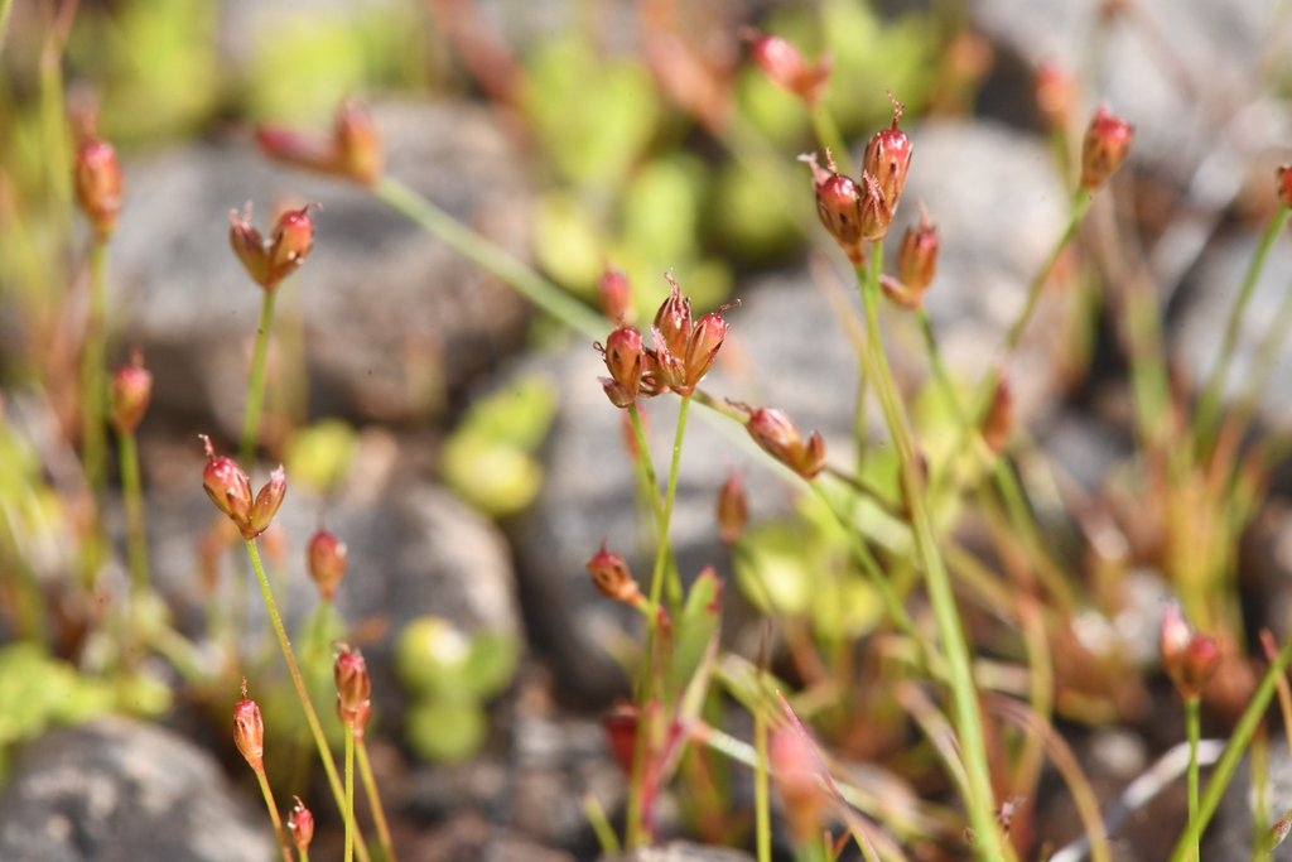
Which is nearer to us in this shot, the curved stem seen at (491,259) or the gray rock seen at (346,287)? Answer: the curved stem
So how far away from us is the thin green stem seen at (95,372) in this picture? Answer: 12.6 cm
